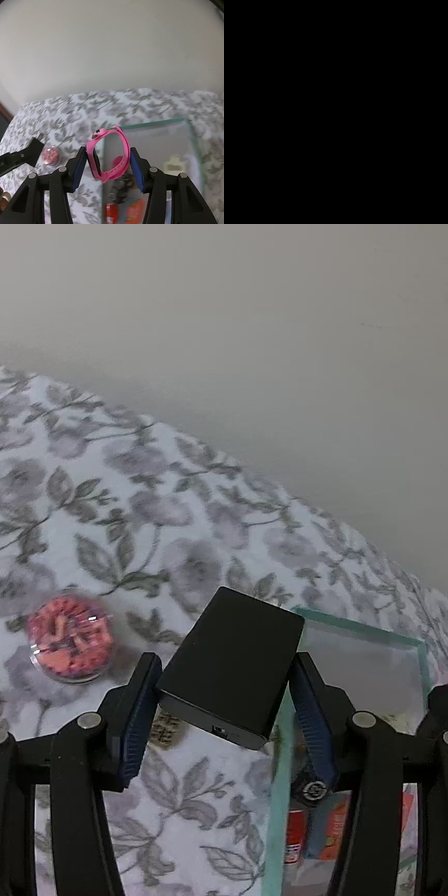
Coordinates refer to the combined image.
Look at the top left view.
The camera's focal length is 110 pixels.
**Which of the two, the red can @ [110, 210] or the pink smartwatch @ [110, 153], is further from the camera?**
The pink smartwatch

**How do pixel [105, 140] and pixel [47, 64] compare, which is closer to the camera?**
Pixel [105, 140]

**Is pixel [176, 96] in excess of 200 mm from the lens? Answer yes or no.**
Yes

